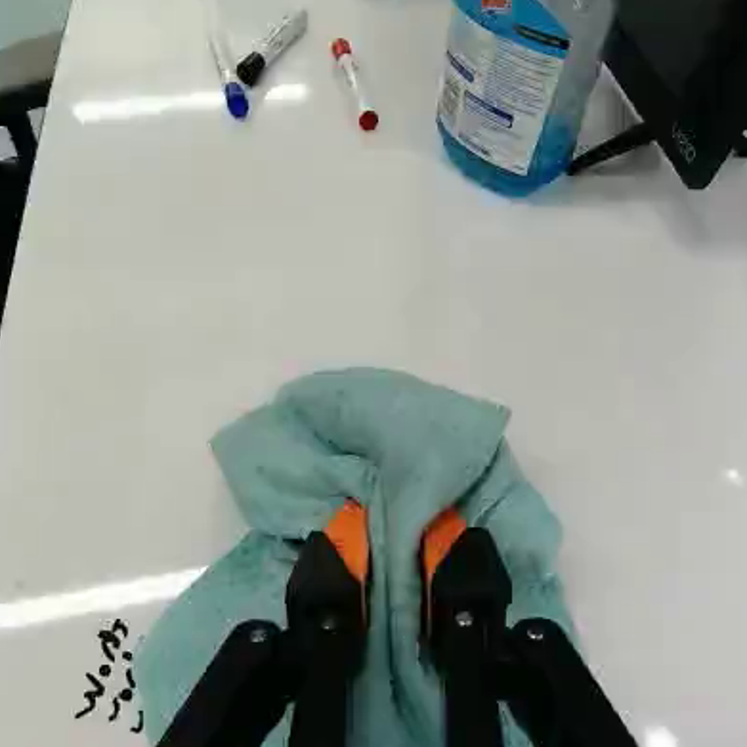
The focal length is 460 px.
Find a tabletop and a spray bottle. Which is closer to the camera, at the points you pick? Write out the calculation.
Tabletop: at (184, 266), depth ≈ 31.8 cm
Spray bottle: at (514, 85), depth ≈ 28.6 cm
Depths: 28.6 < 31.8
Closer to the camera: spray bottle
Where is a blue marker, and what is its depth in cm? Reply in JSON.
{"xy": [228, 77], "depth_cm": 39.7}
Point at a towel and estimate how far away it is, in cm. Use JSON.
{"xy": [321, 444], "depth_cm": 20.3}
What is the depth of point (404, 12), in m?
0.466
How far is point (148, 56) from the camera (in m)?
0.430
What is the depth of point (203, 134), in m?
0.381
